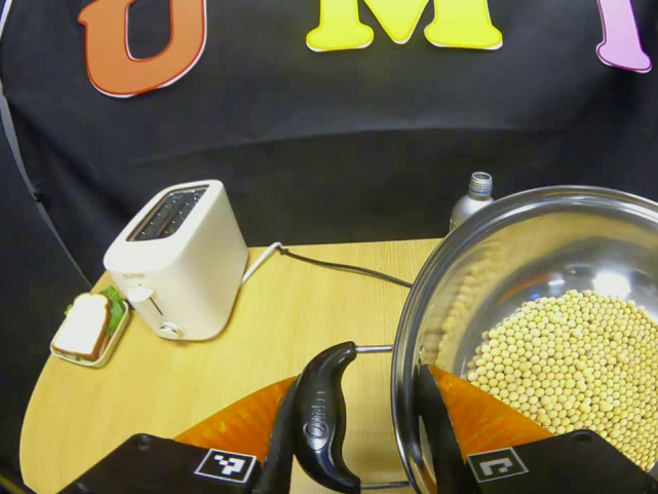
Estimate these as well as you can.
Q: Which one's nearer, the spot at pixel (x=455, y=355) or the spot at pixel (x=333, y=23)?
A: the spot at pixel (x=455, y=355)
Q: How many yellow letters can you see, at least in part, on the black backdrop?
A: There is one yellow letter.
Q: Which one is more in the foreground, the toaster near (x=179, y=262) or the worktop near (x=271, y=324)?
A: the toaster
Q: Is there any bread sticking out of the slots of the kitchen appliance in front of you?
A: No, the slots look empty.
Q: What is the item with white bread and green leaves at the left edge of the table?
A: A sandwich.
